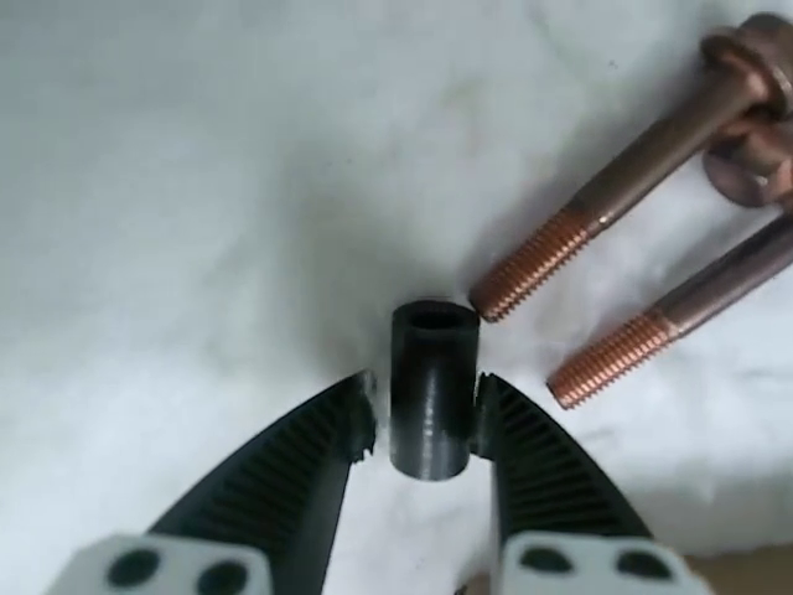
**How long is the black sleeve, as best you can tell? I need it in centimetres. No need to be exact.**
4

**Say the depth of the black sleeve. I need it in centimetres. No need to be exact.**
11

